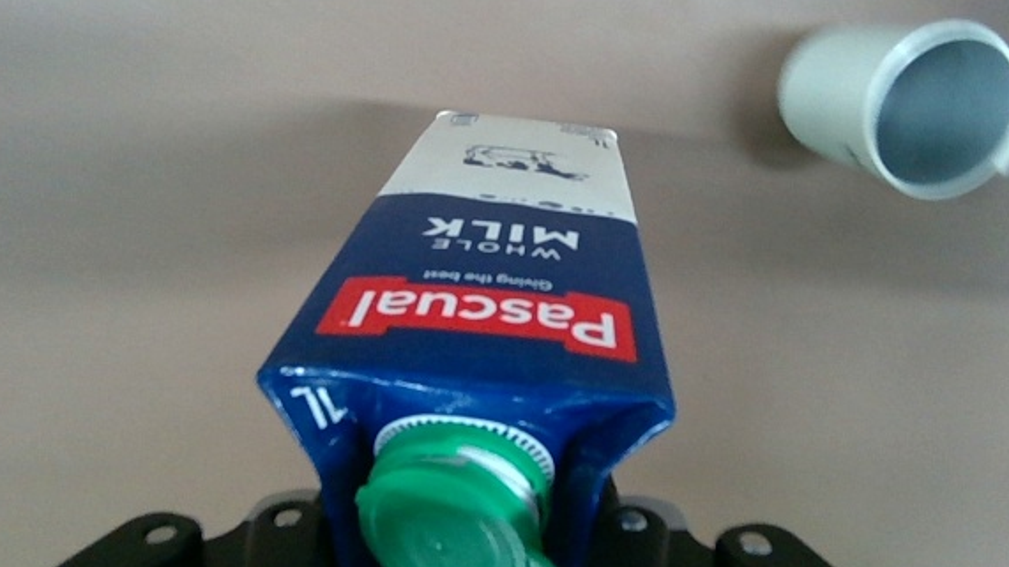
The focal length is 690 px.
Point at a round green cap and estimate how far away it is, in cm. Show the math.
Position in the image: (458, 532)
Opposite edges: (365, 482), (541, 542)
Apparent size = sqrt((541 - 365)^2 + (542 - 482)^2) = 186 px
Actual size ≈ 2.9 cm
Depth = focal length * actual size / apparent size = 690 * 2.9 / 186 = 10.8 cm
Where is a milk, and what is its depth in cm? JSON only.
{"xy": [492, 309], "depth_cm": 12.6}
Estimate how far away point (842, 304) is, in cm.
46.1
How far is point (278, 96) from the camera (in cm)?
37.7
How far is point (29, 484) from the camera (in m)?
0.432
